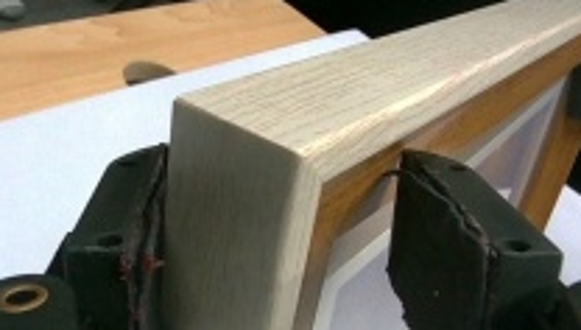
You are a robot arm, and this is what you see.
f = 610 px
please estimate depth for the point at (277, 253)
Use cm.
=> 8.0
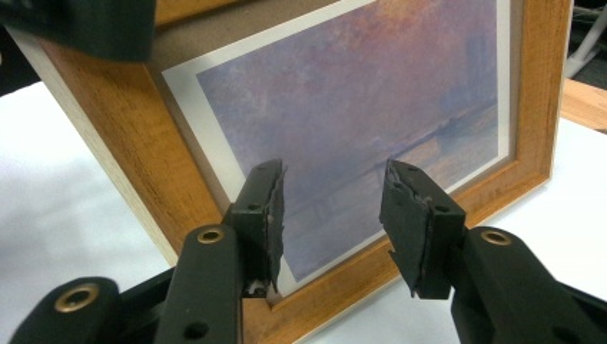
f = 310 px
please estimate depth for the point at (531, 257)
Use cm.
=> 6.2
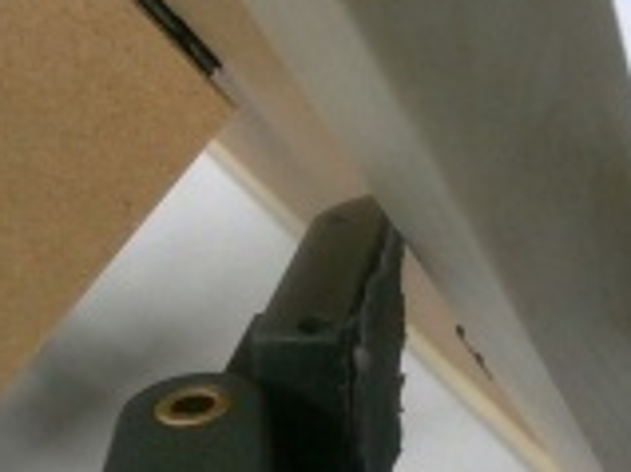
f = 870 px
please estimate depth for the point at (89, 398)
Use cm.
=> 28.3
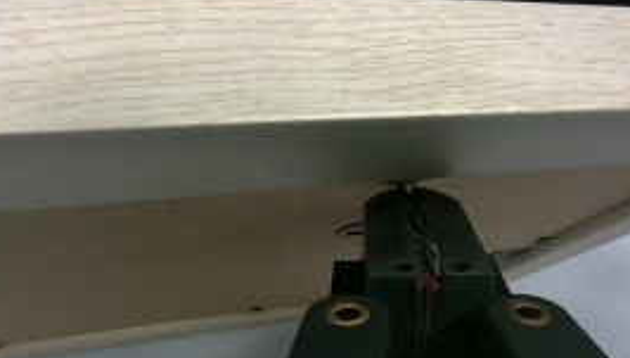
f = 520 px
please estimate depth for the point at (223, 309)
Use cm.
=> 22.6
